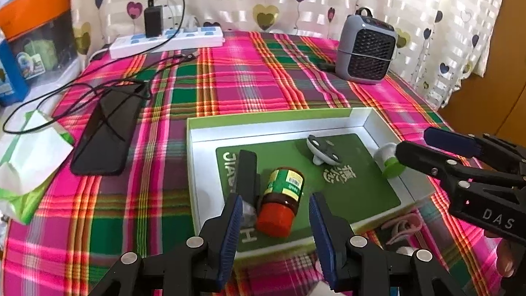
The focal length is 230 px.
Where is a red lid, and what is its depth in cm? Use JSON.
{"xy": [275, 218], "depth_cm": 16.0}
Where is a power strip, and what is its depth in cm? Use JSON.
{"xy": [208, 37], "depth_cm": 41.7}
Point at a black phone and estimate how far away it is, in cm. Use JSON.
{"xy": [101, 154], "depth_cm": 19.3}
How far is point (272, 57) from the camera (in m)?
0.43
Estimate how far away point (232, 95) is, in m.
0.31
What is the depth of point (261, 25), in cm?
53.2
